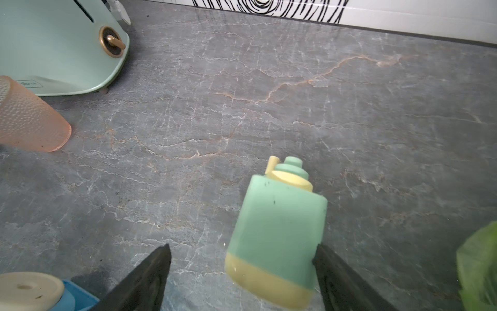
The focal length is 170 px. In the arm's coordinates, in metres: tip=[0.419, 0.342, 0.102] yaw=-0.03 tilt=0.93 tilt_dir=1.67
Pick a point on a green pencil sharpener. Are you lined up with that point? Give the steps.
Green pencil sharpener: at (277, 232)
Spot straight below the gripper: (246, 253)
Error right in the image ≈ 0.019 m
Error up in the image ≈ 0.011 m
Image right, in the arm's axes = (cos(yaw), sin(yaw)) = (cos(-0.03), sin(-0.03)) = (1.000, -0.030)
Image up, in the arm's axes = (-sin(yaw), cos(yaw)) = (0.030, 1.000)
Move = error right × image right + error up × image up = 0.019 × (1.000, -0.030) + 0.011 × (0.030, 1.000) = (0.019, 0.010) m
Target = tip + move = (0.419, 0.342) + (0.019, 0.010) = (0.438, 0.352) m
Length of the move = √(0.019² + 0.010²) = 0.021 m
Lined up (within 0.02 m)? 0.021 ≥ 0.02, so no
